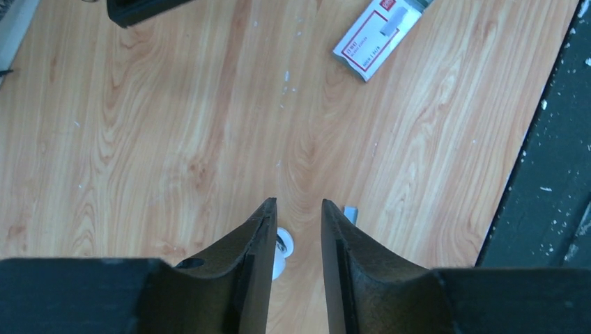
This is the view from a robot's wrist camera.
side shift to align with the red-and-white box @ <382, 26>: right by 6.8 centimeters
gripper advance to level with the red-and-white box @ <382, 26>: 16.6 centimeters
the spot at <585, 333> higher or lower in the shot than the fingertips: lower
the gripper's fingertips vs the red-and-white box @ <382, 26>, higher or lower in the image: lower
